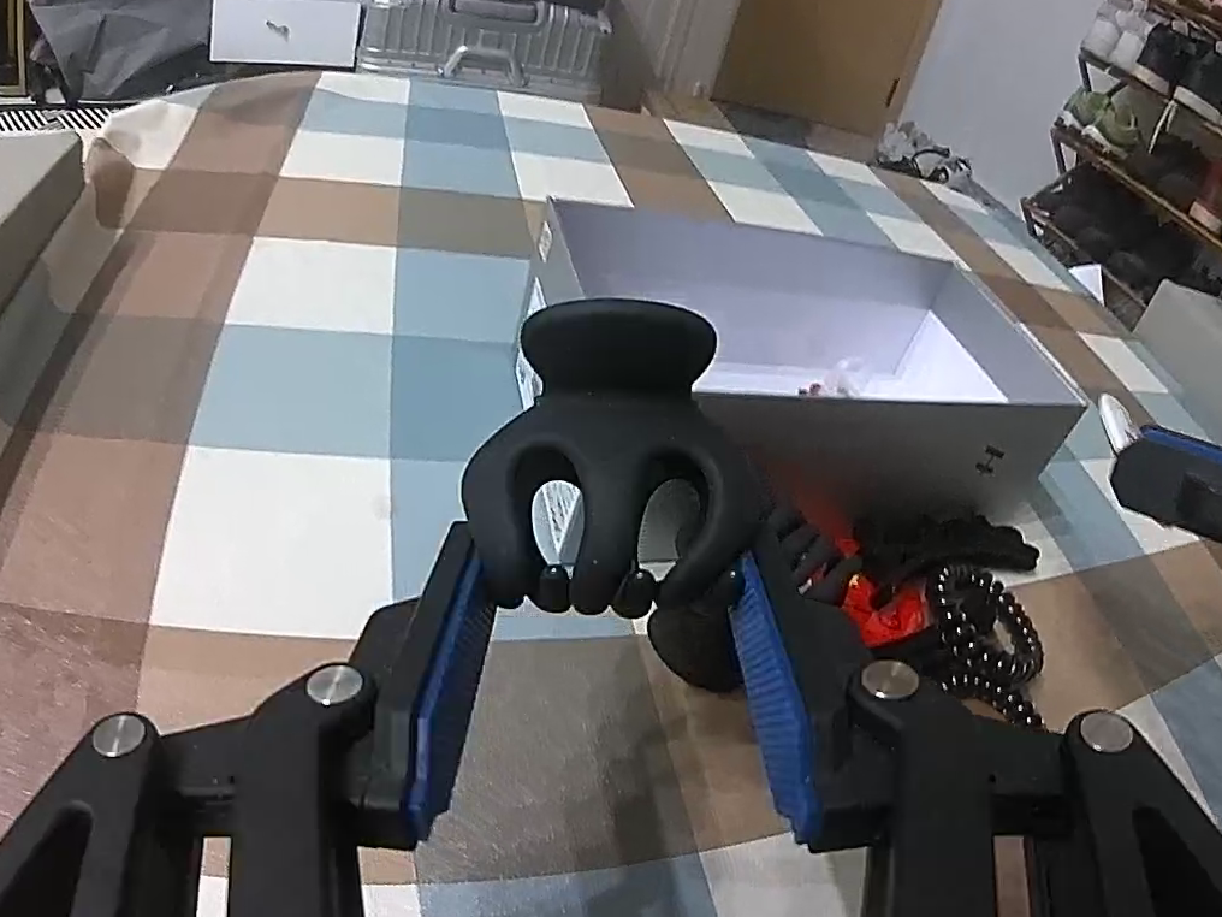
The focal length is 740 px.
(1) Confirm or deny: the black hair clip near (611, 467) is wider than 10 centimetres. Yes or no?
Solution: no
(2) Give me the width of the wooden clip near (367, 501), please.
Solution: I'd need a view that shows the wooden clip, and this one doesn't.
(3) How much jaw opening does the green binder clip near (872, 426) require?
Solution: I can't answer that: there isn't a green binder clip in the photo.
